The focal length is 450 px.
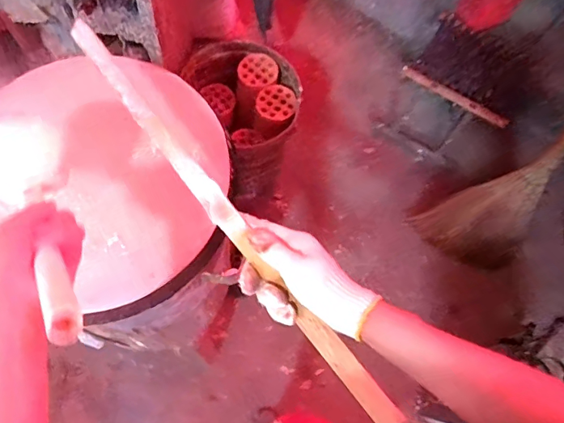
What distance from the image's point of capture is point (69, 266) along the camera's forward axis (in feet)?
1.07

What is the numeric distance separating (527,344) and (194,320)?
3.022 ft

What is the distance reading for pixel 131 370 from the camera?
1223 millimetres

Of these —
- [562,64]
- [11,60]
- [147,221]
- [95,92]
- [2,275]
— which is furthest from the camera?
[562,64]

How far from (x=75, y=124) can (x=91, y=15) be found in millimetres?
465

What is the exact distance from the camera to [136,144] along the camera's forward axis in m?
0.58

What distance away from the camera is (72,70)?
659 millimetres

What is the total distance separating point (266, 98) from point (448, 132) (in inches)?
27.56

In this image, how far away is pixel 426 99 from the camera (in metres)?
1.55

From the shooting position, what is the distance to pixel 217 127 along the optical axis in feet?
2.05

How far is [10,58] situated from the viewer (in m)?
1.12

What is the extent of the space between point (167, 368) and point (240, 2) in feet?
4.17

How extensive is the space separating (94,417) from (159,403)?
18.1 cm

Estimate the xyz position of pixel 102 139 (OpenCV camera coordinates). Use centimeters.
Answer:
(-24.0, -9.6, 58.6)

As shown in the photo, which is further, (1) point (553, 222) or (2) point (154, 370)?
(1) point (553, 222)

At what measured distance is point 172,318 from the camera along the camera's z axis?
2.345 ft

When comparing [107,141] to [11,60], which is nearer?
[107,141]

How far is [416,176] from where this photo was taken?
4.922ft

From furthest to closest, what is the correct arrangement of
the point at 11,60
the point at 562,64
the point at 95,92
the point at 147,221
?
the point at 562,64, the point at 11,60, the point at 95,92, the point at 147,221

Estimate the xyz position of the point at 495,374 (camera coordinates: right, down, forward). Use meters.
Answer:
(0.173, 0.136, 0.394)

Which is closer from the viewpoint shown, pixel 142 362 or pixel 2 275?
pixel 2 275

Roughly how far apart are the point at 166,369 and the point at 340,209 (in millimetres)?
755

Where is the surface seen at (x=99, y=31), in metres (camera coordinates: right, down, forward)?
(-0.390, -0.381, 0.951)
